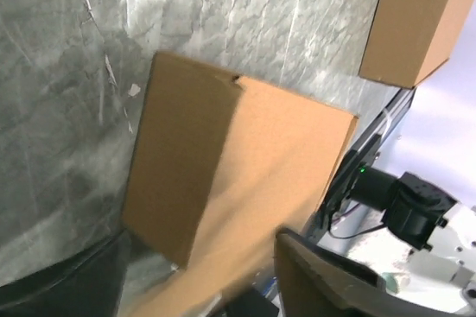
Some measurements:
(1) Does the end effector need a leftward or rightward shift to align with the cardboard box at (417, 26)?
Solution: Right.
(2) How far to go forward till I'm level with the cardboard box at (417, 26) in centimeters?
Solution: 26.6 centimeters.
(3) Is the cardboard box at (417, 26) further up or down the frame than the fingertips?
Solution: Up.
